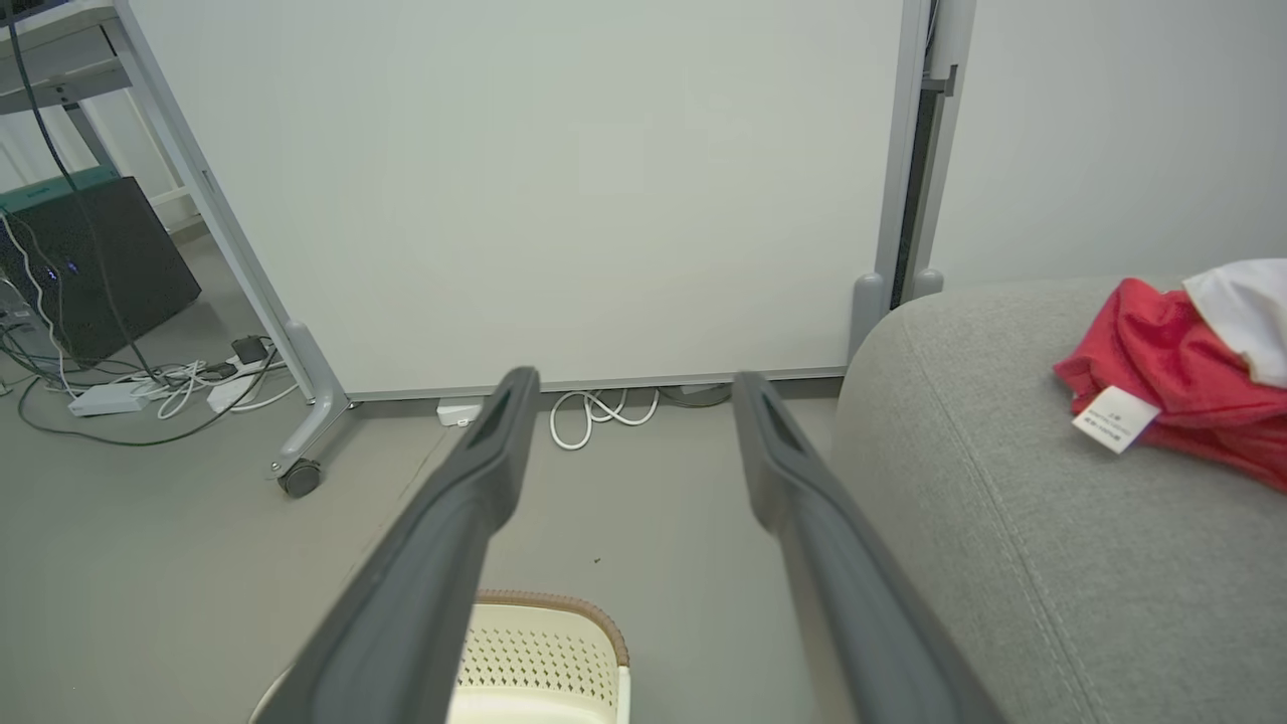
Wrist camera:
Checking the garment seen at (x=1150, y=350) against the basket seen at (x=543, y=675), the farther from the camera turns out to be the basket.
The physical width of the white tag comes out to 30 mm.
